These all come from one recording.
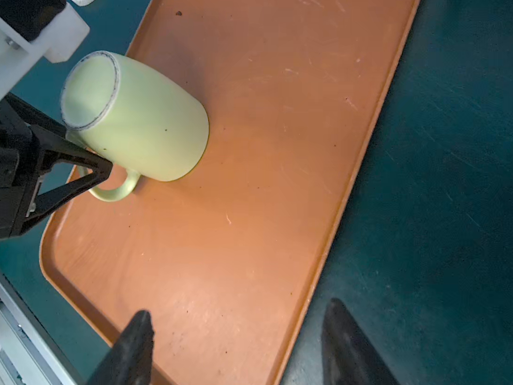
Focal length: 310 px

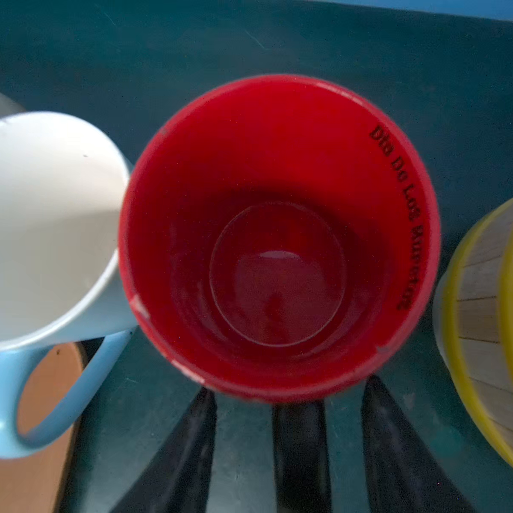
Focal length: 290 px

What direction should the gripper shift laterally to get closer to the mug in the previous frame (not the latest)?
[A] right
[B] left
B
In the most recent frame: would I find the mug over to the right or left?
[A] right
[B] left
B
